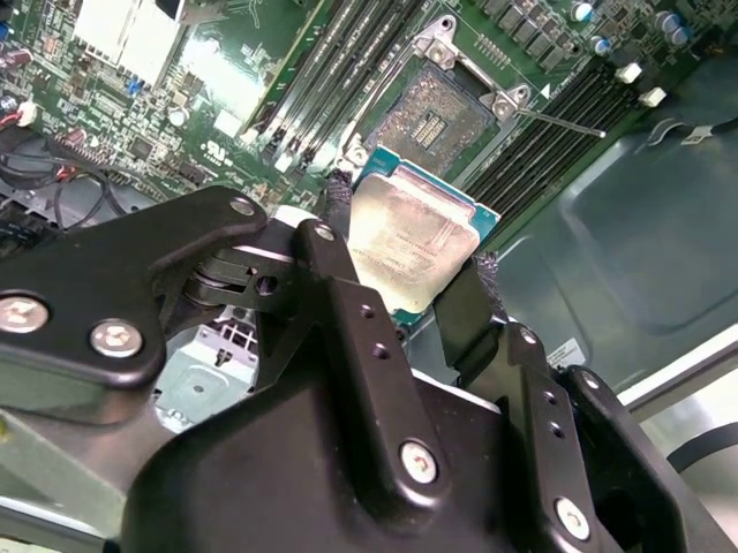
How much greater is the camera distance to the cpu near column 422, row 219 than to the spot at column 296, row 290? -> 3.1 cm
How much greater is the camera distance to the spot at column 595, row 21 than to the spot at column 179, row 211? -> 13.5 cm
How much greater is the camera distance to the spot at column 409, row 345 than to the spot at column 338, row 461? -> 27.8 cm
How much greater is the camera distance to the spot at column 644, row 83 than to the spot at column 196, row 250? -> 14.4 cm
